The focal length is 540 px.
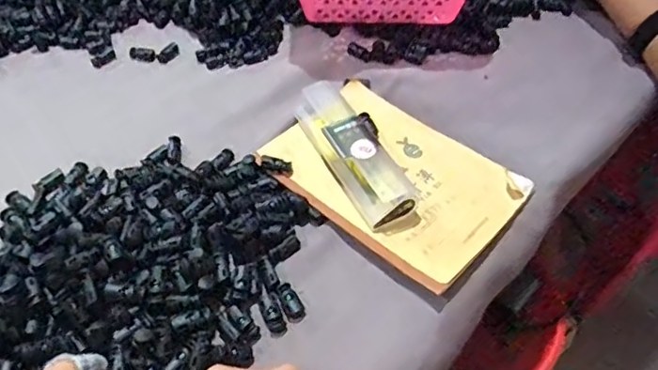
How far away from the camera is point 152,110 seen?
0.550 m

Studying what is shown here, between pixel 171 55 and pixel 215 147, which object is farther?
pixel 171 55

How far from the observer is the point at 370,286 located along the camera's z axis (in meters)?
0.424

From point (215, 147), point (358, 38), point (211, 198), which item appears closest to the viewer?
point (211, 198)

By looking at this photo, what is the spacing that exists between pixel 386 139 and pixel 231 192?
0.155 meters

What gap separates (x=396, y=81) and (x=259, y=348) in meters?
0.300

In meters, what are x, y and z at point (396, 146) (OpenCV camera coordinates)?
(0.063, -0.036, 0.503)

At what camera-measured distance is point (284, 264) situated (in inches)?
16.82

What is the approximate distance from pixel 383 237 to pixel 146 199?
19.7 cm

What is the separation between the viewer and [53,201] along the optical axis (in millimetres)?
456

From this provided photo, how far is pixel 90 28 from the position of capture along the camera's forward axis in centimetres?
61.9

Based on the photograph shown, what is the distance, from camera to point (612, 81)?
59.4cm

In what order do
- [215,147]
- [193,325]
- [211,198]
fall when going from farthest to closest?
1. [215,147]
2. [211,198]
3. [193,325]

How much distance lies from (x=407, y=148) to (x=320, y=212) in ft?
0.363

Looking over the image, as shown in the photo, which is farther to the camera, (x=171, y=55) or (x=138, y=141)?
(x=171, y=55)

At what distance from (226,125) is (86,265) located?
0.661 ft

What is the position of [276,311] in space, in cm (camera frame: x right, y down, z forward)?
(-3.9, 9.4, 40.0)

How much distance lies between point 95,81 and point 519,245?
1.480 ft

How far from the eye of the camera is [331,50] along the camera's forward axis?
0.588 metres

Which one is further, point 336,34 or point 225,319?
point 336,34

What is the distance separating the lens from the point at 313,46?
1.958 feet

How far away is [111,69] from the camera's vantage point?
22.94 inches

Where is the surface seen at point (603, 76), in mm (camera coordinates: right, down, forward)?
(306, -121, 599)
